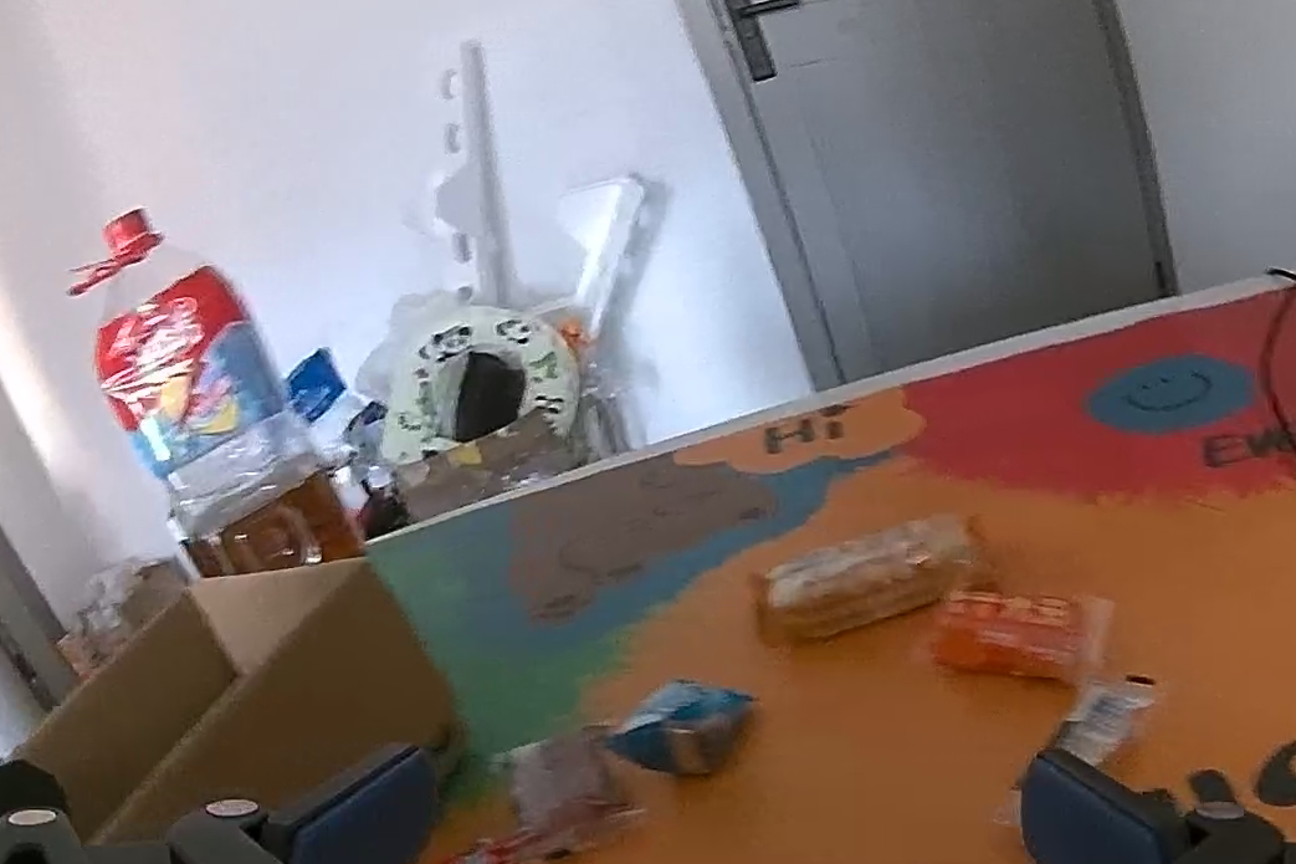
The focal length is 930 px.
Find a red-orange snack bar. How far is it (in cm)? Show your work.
Location: (1045, 634)
Opposite edges: (1015, 675), (1024, 597)
Span in pixels = sqrt((1024 - 1015)^2 + (675 - 597)^2) = 79 px
True span ≈ 2.8 cm
Depth = focal length * true span / span in pixels = 930 * 2.8 / 79 = 33.0 cm
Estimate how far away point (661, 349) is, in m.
2.067
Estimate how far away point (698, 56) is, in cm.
174.4
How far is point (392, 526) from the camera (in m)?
2.120
